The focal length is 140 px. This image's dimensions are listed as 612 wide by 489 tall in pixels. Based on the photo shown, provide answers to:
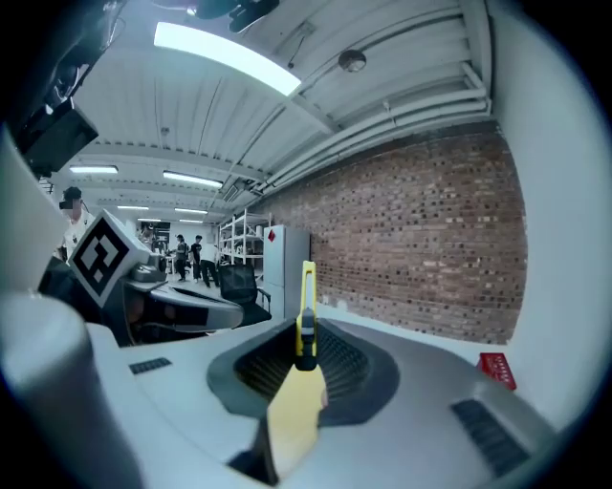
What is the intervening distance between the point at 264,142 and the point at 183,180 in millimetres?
2422

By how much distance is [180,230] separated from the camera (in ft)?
13.364

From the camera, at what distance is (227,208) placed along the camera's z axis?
4.289 metres

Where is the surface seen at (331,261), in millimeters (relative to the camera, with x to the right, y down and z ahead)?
(297, 207, 1938)

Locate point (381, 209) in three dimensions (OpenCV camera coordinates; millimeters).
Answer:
(785, -400, 1467)

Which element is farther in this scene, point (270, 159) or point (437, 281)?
point (270, 159)

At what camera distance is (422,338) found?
1.079m

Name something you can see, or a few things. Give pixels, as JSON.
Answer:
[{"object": "knife", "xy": [307, 304]}]

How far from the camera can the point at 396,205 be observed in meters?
1.349

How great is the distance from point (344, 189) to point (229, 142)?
186.7 centimetres

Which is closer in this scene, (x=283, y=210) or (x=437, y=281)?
(x=437, y=281)

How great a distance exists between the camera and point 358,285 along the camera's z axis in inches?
64.95

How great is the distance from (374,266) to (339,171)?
133.7cm

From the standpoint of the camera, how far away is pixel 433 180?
106.5 cm

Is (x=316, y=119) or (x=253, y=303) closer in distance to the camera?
(x=316, y=119)

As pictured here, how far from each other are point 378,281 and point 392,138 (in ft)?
5.391

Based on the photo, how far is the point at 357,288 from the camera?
5.427 feet

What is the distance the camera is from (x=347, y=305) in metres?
1.736
